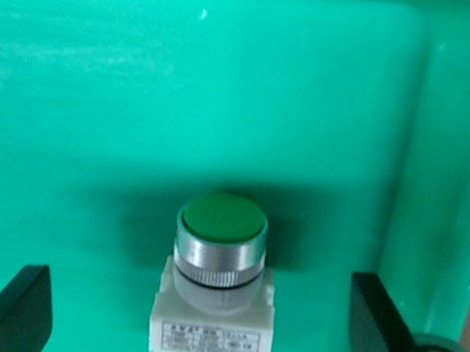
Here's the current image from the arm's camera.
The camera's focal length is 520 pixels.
Q: To line the gripper up with the green tray at (41,68) along the image's horizontal axis, should it move left or right?
A: left
Q: Please state whether the green tray at (41,68) is down or up from the green button in the image frame.
A: up
Q: I'm trying to figure out the layout here. Is the green button on the left or the right of the green tray at (41,68) in the photo?
A: right
